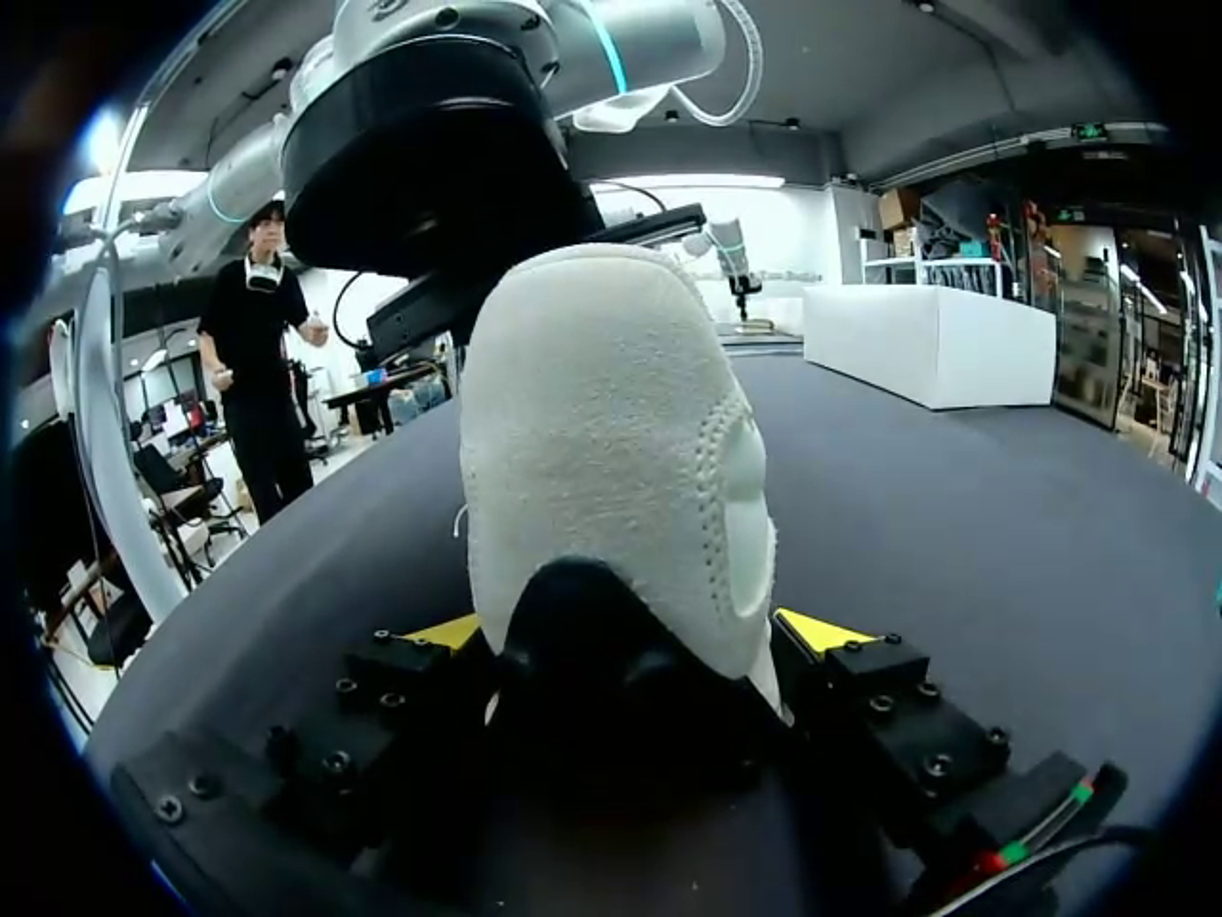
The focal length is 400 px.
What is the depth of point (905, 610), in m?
0.125
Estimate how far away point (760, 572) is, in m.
0.080
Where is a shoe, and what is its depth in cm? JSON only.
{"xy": [600, 442], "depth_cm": 7.0}
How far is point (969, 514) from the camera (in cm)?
17.5
